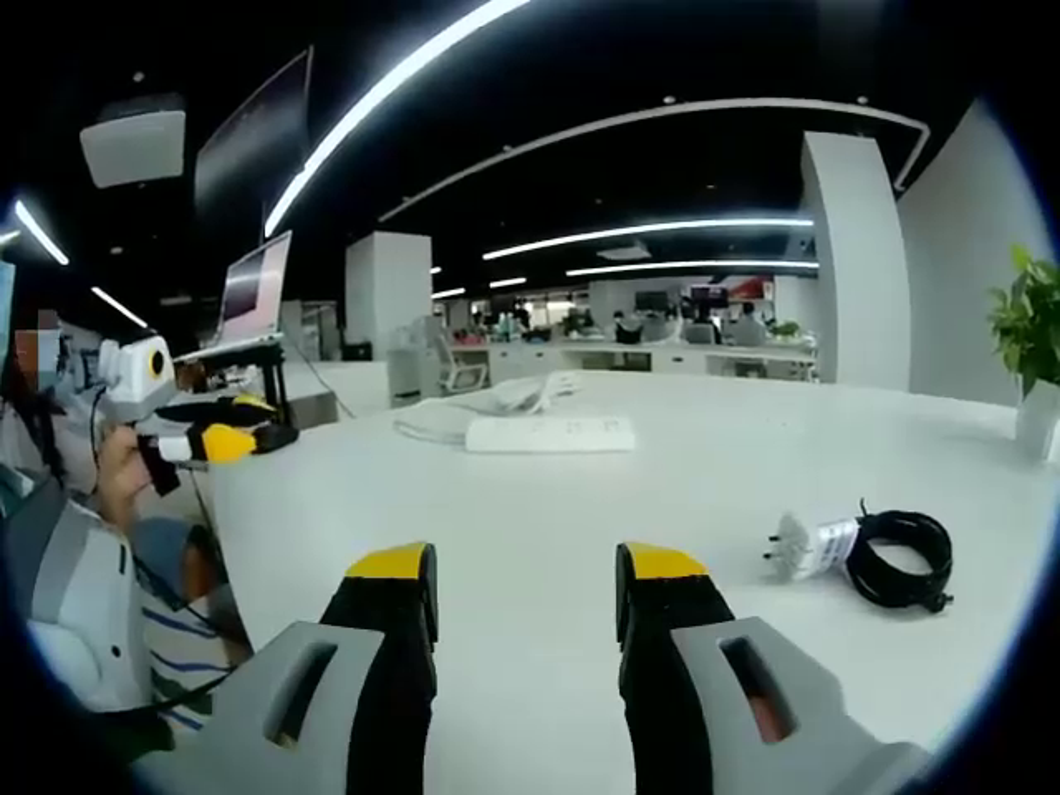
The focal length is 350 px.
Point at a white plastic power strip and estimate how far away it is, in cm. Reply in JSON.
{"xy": [491, 434], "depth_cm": 43.2}
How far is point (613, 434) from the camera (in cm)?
41.5
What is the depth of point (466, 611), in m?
0.17
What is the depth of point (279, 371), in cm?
137.4
